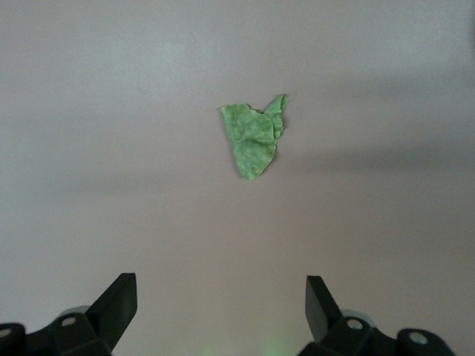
Determine the left-right offset of the lettuce at pixel (254,137) from the fingertips.

right: 0.032 metres

How much farther forward along the approach axis is the lettuce at pixel (254,137) than the fingertips?

0.273 metres

From the end effector's own viewpoint, up or down to point at the lettuce at pixel (254,137)?

up

